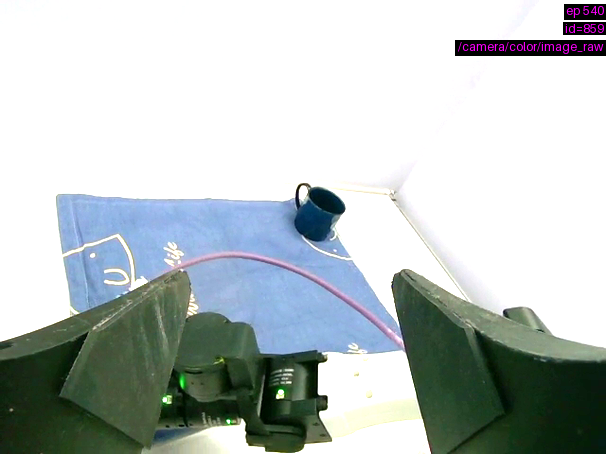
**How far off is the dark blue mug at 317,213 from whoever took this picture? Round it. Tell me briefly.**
Its depth is about 75 centimeters.

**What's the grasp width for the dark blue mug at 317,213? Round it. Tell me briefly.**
I'd say 9 centimeters.

